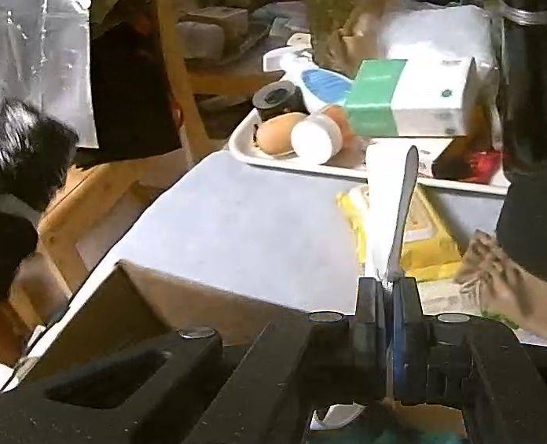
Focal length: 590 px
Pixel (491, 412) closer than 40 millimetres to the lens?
No.
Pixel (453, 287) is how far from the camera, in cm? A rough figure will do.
48 centimetres.
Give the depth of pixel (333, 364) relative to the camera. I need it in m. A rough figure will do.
0.10 metres.
